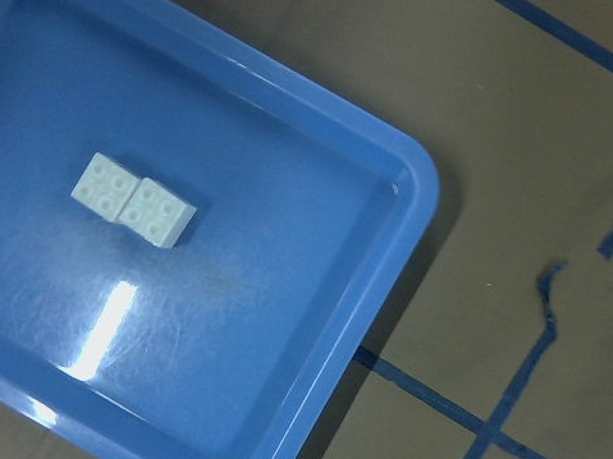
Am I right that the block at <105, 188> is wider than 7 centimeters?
nope

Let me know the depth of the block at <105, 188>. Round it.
The block at <105, 188> sits about 37 centimeters away.

